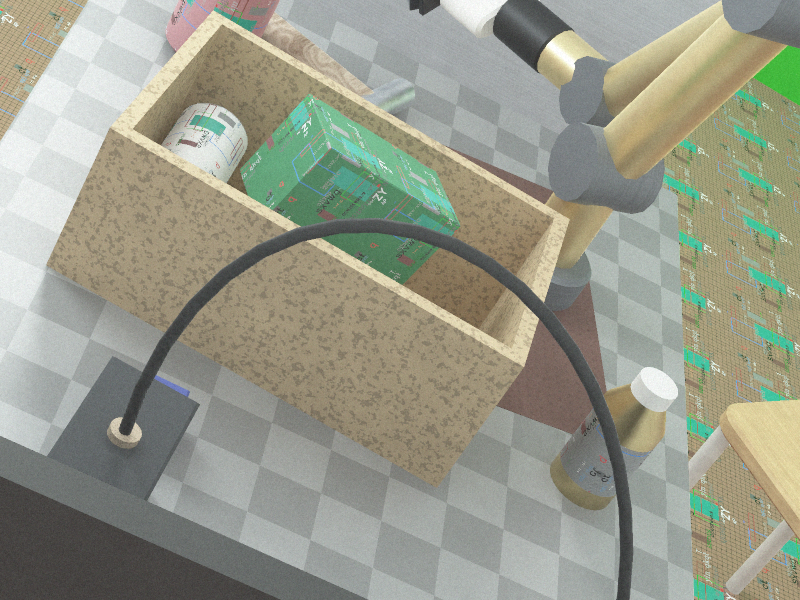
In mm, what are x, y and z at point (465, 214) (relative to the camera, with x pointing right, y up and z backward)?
(48, 63, -1229)

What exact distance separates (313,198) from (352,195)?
0.026 meters

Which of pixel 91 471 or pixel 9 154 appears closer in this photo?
pixel 91 471

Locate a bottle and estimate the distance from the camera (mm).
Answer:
(636, 432), 1141 mm

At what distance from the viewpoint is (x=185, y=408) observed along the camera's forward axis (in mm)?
944

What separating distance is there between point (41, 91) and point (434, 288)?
1.080 ft

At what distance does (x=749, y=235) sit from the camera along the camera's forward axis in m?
3.812

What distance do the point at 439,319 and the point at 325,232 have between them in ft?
0.948

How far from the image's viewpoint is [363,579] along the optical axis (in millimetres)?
1029

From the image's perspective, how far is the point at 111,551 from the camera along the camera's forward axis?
0.656m

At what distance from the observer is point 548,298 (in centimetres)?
133.5

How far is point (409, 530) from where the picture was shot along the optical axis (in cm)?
108.1

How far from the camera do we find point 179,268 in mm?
1080

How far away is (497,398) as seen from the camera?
3.527ft

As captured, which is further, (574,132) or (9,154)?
(574,132)

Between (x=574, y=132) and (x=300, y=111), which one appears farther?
(x=574, y=132)

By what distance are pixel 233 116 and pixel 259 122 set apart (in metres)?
0.041

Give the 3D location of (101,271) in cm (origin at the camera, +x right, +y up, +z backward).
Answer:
(-19.6, 1.9, -109.6)
